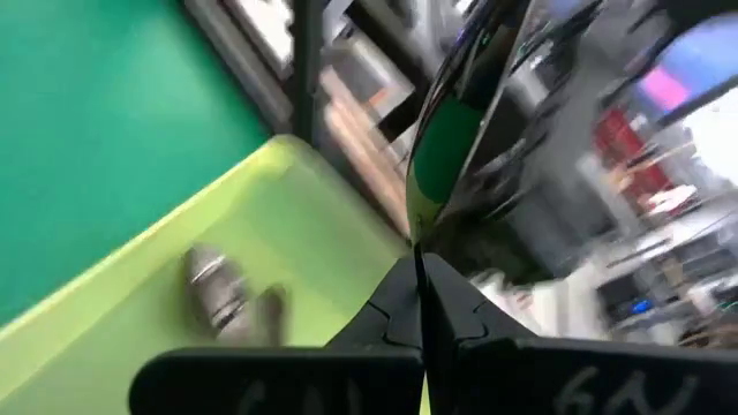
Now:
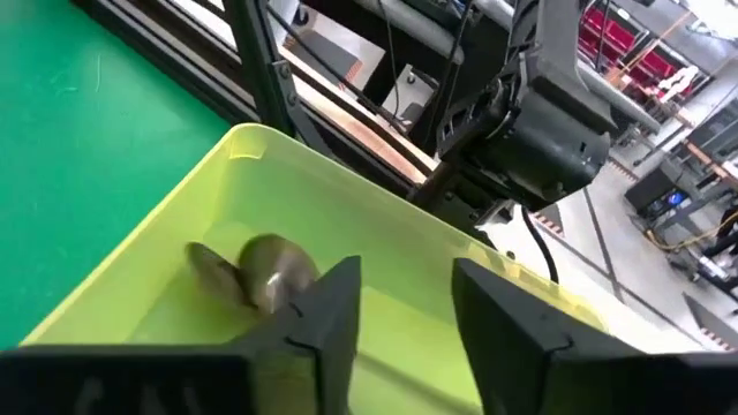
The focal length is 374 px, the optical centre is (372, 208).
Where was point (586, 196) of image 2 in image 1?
[561, 279]
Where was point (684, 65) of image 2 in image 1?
[684, 182]
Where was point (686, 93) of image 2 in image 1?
[676, 212]
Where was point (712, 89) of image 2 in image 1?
[700, 214]
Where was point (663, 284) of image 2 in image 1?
hidden
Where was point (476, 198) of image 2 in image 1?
[461, 262]
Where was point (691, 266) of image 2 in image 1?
hidden
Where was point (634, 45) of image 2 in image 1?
[641, 153]
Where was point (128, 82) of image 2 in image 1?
[182, 64]
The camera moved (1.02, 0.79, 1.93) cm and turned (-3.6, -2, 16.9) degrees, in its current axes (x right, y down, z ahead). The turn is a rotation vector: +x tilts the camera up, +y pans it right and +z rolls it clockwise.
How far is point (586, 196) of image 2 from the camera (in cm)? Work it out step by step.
In image 1: (561, 279)
Lens distortion: small
Corrected for the turn = (561, 279) rotated by (3.6, 2, -16.9) degrees = (586, 196)
Disparity in x = 586 - 586 = 0 px, too small to triangulate
Depth by eye ≈ 338.1 cm
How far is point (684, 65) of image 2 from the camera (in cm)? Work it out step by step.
In image 1: (684, 182)
Lens distortion: small
Corrected for the turn = (684, 182) rotated by (3.6, 2, -16.9) degrees = (686, 62)
Disparity in y = 62 - 65 = -3 px, too small to triangulate
Depth by eye ≈ 392.6 cm
